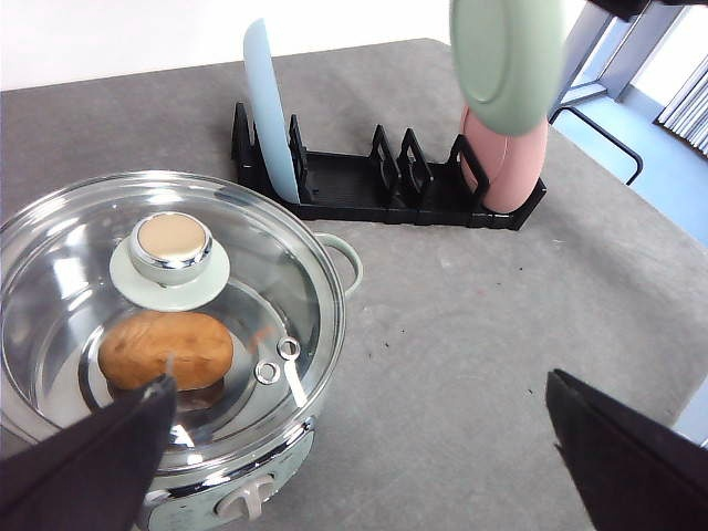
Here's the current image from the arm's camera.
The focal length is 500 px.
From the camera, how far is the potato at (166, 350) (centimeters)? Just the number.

36.1

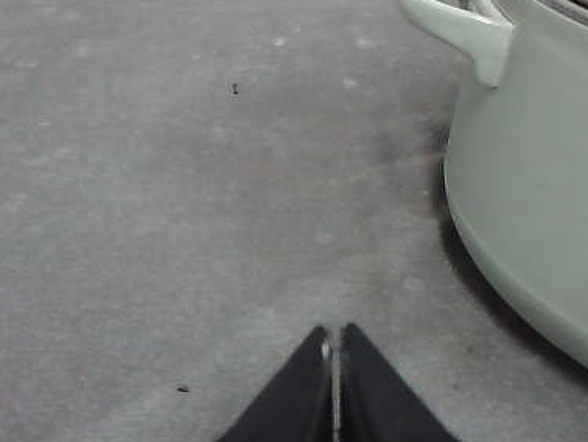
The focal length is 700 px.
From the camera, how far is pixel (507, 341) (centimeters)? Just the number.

28.6

